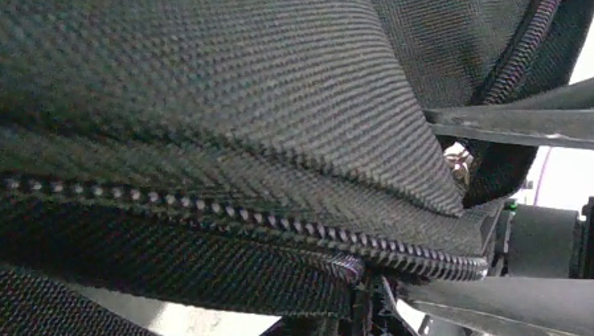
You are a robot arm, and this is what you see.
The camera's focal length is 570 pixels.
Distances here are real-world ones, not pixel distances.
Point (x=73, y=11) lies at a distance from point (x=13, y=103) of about 1.8 cm.
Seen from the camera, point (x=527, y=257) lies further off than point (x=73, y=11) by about 33.2 cm.
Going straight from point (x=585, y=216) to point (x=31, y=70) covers 42.7 cm.
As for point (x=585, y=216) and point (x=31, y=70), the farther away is point (x=585, y=216).
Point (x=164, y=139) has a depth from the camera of 9.3 cm.
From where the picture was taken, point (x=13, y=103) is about 8.5 cm away.
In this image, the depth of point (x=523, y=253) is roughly 42.8 cm.
